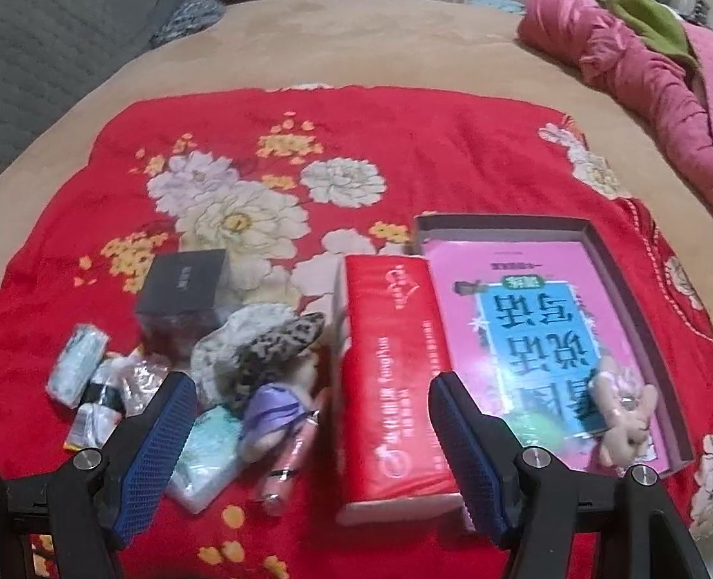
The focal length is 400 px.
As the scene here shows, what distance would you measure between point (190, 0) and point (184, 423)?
5.993 feet

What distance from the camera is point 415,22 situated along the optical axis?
109.6cm

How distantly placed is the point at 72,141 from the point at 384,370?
757 millimetres

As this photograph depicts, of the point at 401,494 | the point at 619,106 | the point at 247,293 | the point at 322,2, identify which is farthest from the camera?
the point at 322,2

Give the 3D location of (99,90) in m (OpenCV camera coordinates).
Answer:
(-0.656, -0.517, 0.780)

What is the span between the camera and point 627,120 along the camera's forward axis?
710 mm

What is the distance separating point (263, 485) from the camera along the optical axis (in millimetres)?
229

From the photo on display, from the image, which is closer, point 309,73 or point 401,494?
point 401,494

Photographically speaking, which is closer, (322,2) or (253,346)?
(253,346)

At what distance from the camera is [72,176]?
0.499 metres

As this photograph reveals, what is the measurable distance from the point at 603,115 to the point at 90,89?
4.257 feet

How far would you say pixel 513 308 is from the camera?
36.8 centimetres

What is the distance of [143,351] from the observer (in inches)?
12.57

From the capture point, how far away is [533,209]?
0.466 m

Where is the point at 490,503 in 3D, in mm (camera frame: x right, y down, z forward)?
(29, 45, 73)

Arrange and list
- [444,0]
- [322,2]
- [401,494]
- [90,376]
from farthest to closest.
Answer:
[444,0] → [322,2] → [90,376] → [401,494]

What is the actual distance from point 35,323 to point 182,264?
20.3 centimetres

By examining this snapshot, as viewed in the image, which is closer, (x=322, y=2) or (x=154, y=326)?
(x=154, y=326)

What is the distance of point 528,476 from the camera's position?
7.3 centimetres

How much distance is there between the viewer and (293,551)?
0.232 metres

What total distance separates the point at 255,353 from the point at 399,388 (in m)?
0.098

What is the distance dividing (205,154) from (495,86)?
612mm

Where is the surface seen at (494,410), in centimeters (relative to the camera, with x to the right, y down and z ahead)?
(11.4, 9.8, 30.2)
